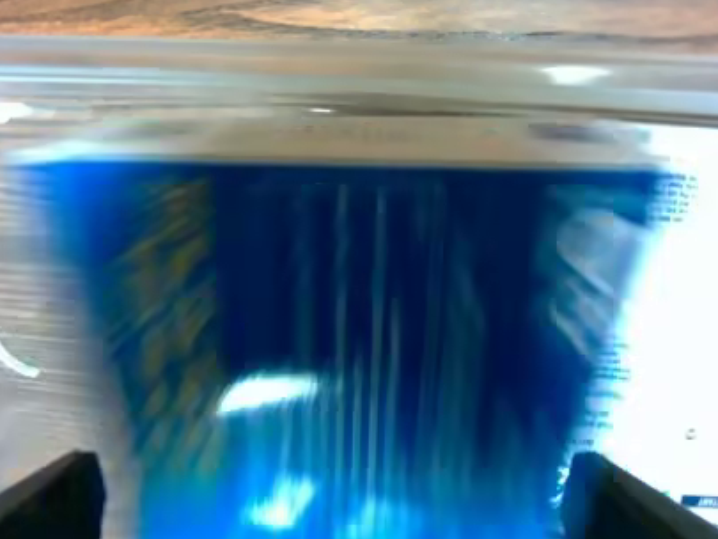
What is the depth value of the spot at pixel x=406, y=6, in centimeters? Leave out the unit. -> 16.8
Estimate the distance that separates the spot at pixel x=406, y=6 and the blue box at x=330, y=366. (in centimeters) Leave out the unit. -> 11.8
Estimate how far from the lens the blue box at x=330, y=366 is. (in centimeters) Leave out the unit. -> 20.1
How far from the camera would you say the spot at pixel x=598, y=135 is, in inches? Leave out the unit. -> 6.7
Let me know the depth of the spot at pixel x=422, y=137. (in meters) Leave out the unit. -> 0.177
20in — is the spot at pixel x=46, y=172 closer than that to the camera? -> Yes.
